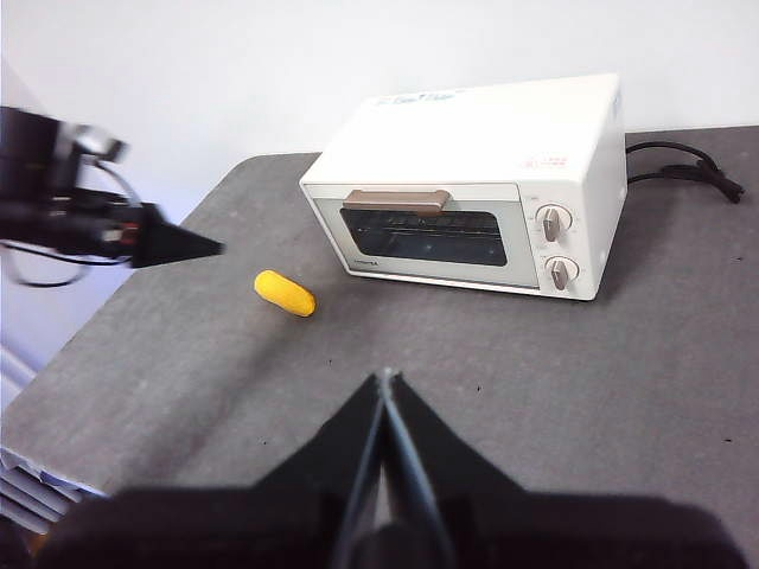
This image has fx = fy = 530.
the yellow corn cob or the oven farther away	the yellow corn cob
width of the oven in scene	26.7 centimeters
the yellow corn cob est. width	4.5 centimeters
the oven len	41.2 centimeters
